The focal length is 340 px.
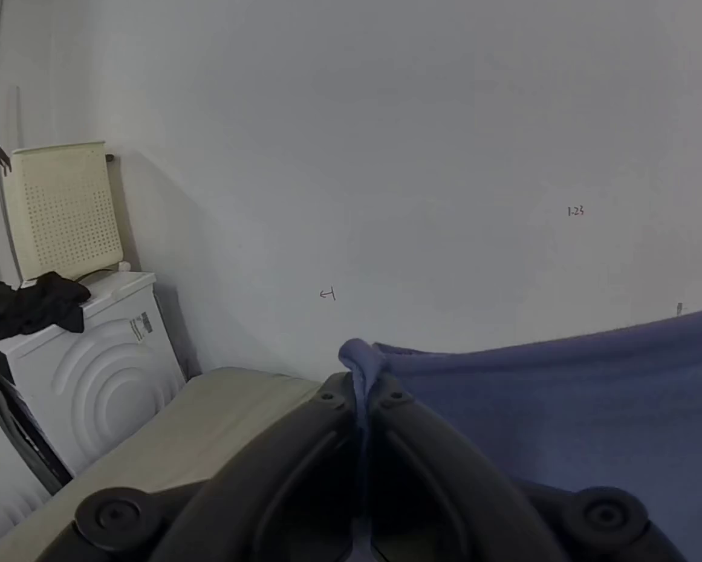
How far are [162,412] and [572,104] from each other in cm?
131.0

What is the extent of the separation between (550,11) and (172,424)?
4.551 feet

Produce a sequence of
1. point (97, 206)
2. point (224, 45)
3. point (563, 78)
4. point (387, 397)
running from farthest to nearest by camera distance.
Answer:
point (97, 206) > point (224, 45) > point (563, 78) > point (387, 397)

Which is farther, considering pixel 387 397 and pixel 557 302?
pixel 557 302

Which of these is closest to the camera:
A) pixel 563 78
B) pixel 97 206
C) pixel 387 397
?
pixel 387 397

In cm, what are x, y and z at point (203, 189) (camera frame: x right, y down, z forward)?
(-45.9, -27.0, 97.3)

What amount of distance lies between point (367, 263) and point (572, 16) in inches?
30.85

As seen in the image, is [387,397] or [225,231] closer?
[387,397]

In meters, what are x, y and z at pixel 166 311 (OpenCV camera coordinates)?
(-0.735, 0.144, 1.259)

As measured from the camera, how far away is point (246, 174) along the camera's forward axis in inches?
35.47

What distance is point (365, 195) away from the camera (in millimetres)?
810

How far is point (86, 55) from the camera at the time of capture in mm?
961

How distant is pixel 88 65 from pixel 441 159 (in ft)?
4.882

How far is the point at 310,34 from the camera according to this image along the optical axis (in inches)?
27.29

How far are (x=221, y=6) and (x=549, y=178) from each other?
39.53 inches

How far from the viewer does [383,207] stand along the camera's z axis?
80.6 cm

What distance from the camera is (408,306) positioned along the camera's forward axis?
88.3cm

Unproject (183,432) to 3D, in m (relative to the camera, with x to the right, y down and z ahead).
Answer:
(-0.440, 0.416, 0.804)

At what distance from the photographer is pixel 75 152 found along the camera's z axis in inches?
33.76

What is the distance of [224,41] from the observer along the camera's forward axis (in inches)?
30.19

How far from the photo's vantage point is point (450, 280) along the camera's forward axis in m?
0.820

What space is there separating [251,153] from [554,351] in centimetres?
90.6

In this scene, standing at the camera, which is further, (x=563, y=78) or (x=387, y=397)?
(x=563, y=78)
